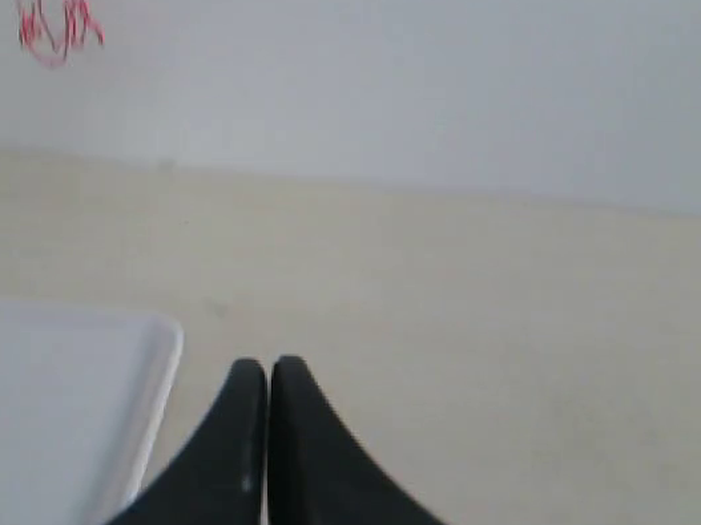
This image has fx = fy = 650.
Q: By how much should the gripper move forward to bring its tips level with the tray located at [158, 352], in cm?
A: about 29cm
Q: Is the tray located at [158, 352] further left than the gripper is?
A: yes
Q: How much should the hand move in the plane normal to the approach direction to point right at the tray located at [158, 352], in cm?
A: left 7cm, down 16cm
